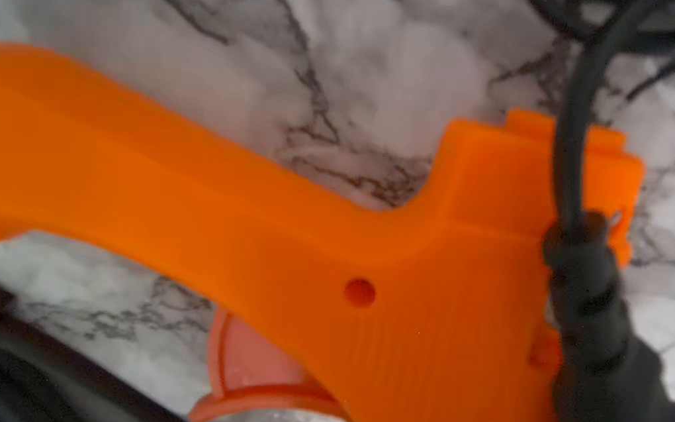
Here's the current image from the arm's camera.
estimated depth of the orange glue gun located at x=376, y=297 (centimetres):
5.9
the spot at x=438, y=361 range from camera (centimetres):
5.9
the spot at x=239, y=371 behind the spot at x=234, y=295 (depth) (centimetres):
2.9
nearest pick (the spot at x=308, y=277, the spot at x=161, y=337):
spot at x=308, y=277
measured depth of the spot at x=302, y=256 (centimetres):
6.1
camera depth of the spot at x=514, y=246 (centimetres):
5.3
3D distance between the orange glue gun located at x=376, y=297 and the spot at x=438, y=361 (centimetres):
1.2
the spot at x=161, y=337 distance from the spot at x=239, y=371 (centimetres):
2.1
